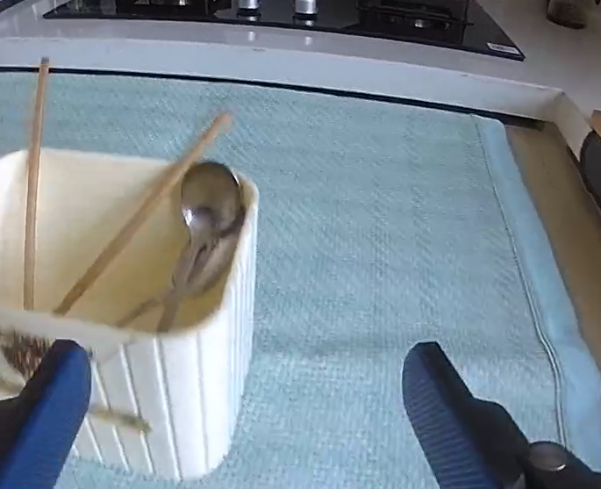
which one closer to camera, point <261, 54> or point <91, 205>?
point <91, 205>
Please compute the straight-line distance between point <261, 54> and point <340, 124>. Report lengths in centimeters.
14.6
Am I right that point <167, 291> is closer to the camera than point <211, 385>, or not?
No.
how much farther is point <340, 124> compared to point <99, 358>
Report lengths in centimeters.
40.6
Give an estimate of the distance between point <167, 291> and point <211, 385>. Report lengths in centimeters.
11.2
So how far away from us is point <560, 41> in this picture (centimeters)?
83.2
